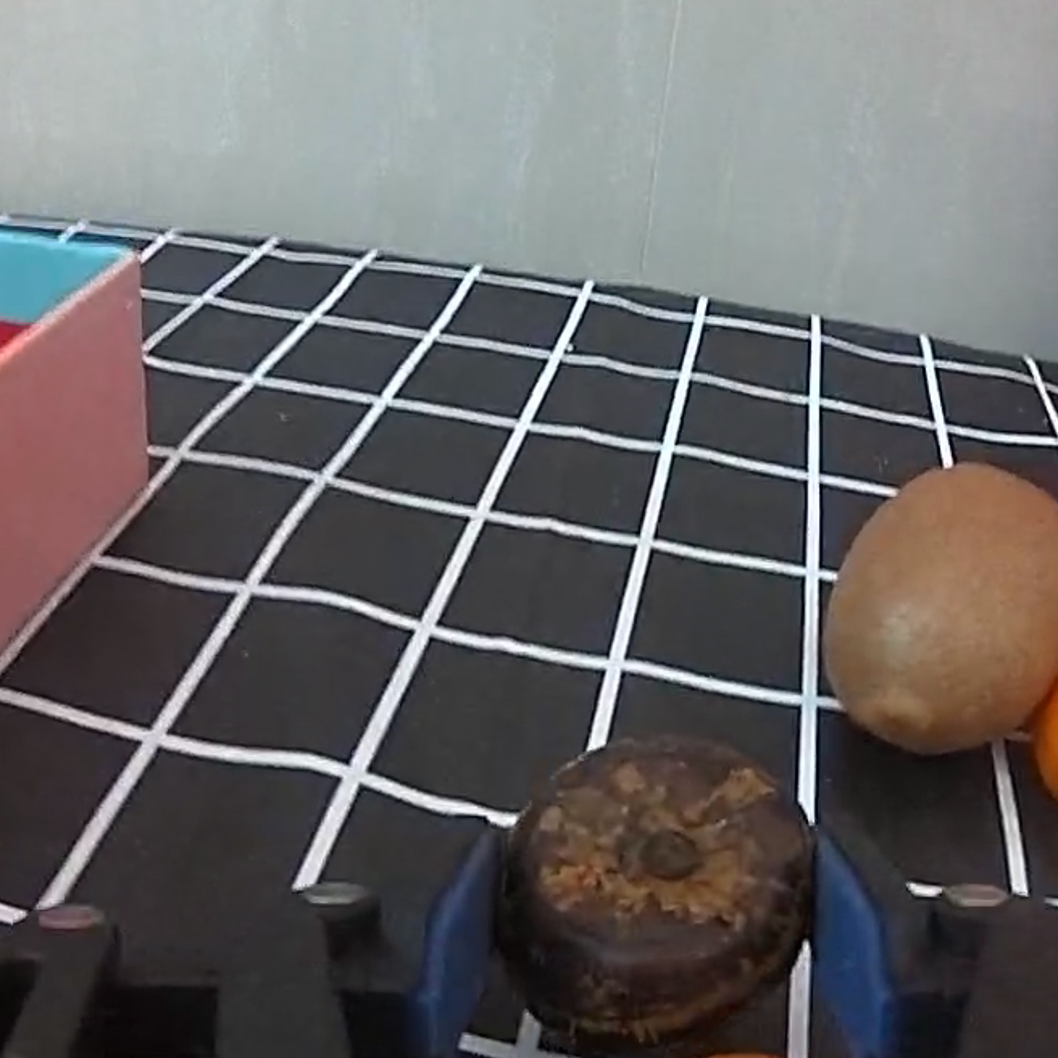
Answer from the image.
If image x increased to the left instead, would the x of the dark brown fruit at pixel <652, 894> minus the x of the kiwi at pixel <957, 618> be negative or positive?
Positive.

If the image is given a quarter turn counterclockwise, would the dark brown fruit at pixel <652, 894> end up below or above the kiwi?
Below.

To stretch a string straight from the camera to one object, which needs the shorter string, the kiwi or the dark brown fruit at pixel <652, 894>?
The dark brown fruit.

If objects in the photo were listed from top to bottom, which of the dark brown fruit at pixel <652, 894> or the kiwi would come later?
The dark brown fruit.

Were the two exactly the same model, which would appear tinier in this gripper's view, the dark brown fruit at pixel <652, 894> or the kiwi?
The kiwi.

